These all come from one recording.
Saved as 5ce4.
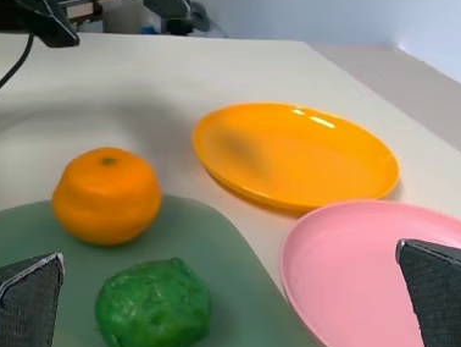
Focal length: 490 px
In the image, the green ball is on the left.
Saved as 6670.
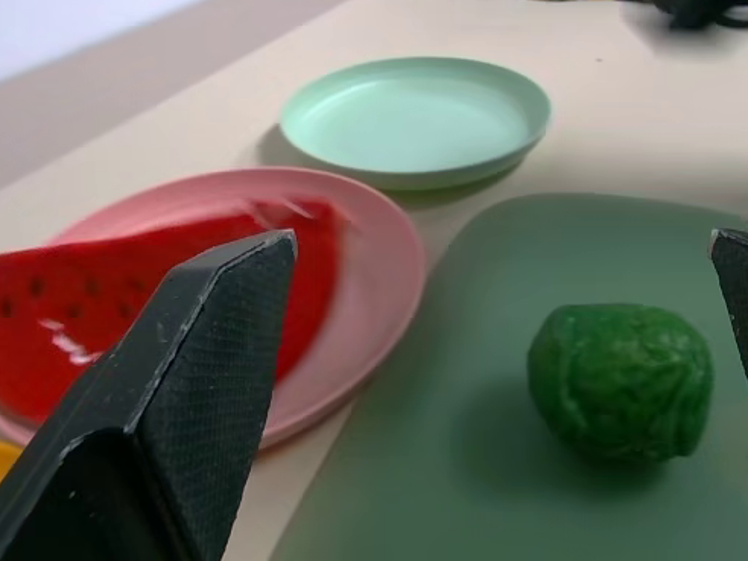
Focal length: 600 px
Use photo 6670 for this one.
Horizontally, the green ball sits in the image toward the right.
